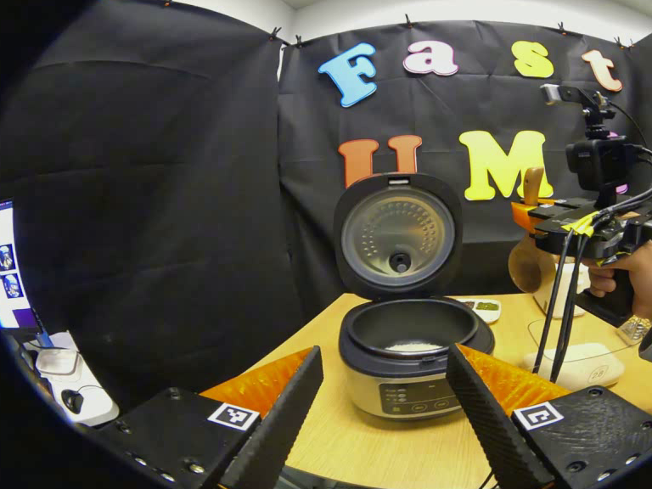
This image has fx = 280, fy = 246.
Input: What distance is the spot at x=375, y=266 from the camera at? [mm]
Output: 477 millimetres.
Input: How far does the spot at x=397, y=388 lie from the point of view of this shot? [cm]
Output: 28.3 centimetres.
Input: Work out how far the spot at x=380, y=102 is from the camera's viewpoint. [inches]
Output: 36.7 inches.
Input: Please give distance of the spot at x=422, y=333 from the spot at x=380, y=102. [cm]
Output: 96.4 centimetres.
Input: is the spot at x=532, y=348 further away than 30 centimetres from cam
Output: Yes.
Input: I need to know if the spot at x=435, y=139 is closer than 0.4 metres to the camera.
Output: No.
